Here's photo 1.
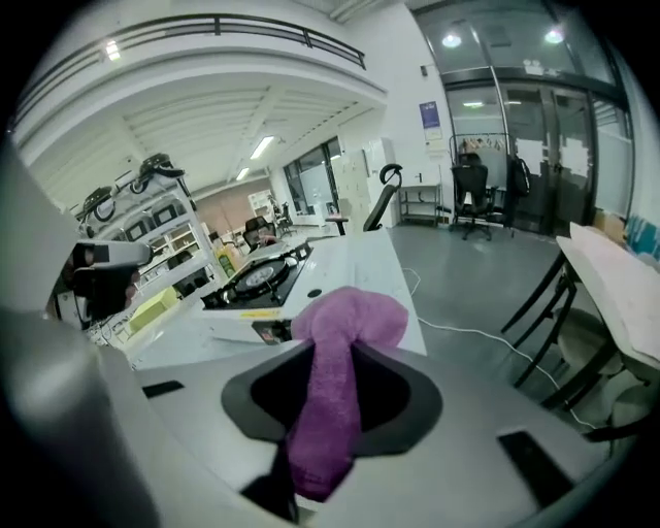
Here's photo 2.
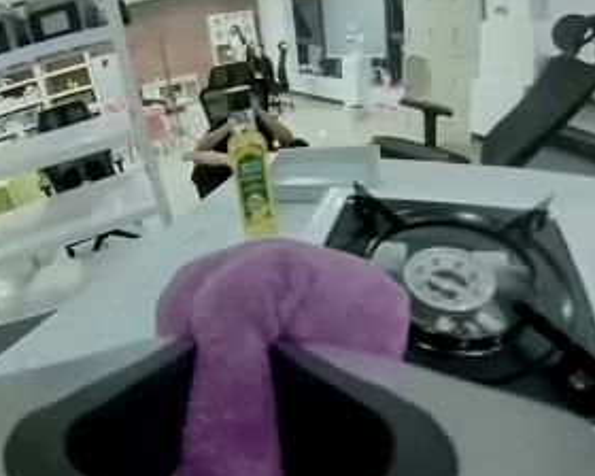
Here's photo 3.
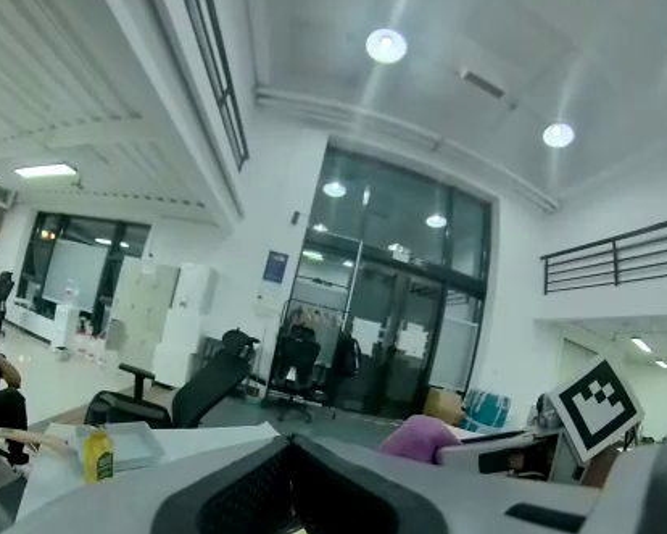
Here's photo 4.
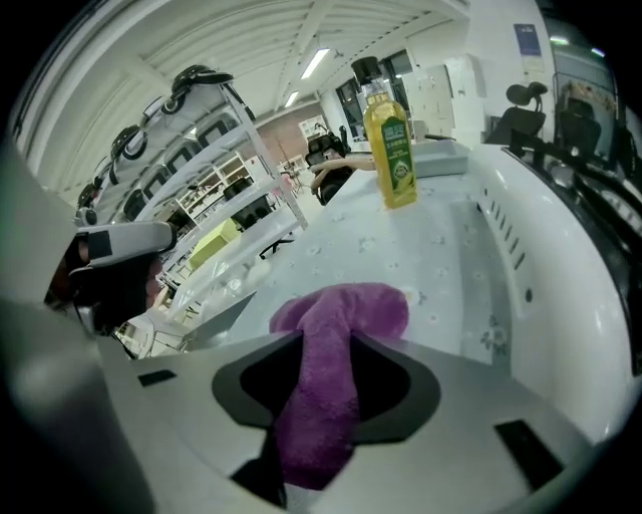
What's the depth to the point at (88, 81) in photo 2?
4.62 metres

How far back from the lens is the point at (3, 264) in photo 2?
1.06 metres

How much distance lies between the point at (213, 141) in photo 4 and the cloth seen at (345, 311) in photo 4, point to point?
1.37 metres

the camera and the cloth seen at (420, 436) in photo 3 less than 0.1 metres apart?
no

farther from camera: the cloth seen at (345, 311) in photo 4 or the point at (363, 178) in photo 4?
the point at (363, 178) in photo 4

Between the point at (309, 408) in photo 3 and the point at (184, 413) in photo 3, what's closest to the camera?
the point at (184, 413) in photo 3

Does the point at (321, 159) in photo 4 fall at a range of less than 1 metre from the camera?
no

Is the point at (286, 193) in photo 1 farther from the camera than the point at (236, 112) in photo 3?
yes

